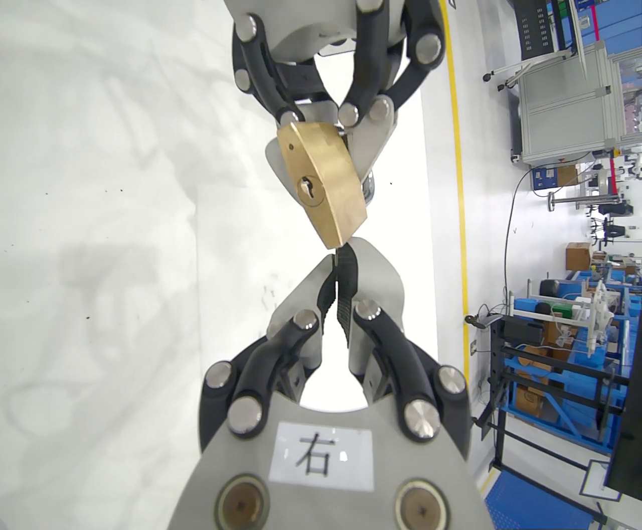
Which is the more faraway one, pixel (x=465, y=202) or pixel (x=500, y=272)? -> pixel (x=500, y=272)
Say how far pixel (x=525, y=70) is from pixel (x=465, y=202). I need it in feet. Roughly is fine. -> 5 ft
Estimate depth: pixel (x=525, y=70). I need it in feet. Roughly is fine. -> 7 ft
